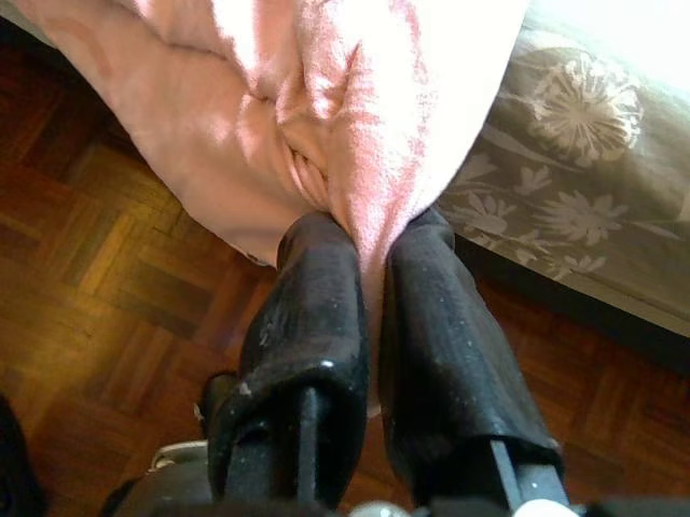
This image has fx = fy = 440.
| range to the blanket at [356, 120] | 81 mm |
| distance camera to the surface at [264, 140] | 109 mm |
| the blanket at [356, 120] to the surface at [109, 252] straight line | 674 mm |
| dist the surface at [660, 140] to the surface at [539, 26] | 139 mm |
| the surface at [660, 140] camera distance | 345 mm |
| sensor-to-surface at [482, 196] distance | 470 mm |
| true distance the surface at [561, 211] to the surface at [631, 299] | 220 mm |
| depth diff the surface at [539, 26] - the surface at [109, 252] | -338 mm |
